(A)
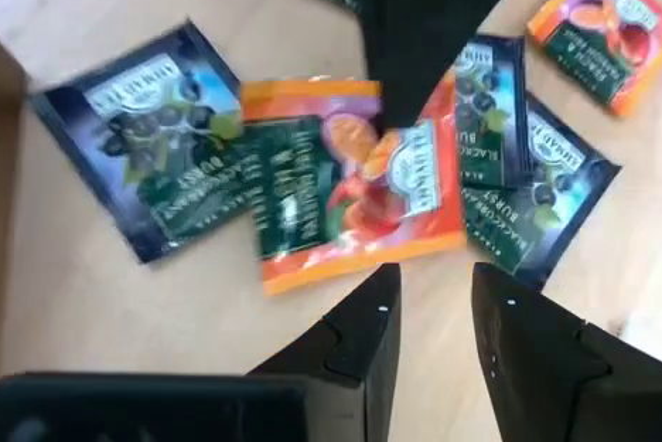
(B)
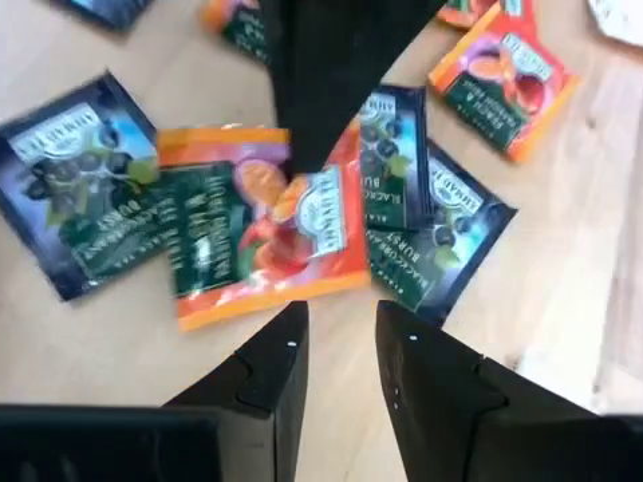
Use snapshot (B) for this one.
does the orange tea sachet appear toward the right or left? right
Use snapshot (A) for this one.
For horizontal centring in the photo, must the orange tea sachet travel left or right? left
